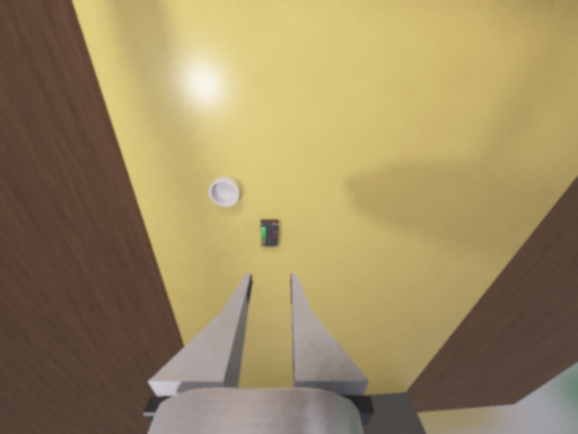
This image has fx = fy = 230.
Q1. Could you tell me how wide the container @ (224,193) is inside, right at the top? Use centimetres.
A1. roughly 4.1 cm

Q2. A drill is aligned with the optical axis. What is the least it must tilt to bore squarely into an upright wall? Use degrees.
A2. roughly 57 degrees

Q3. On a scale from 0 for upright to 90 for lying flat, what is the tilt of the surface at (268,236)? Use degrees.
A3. roughly 90 degrees

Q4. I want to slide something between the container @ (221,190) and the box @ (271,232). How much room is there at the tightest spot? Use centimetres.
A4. roughly 6.1 cm

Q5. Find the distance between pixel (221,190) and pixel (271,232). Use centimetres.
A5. roughly 11.4 cm

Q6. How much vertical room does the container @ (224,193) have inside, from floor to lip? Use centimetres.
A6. roughly 1.8 cm

